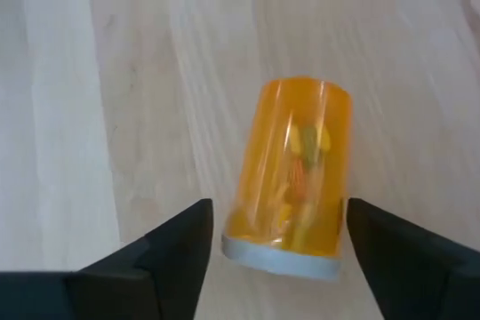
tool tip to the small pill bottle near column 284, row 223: 1.8 cm.
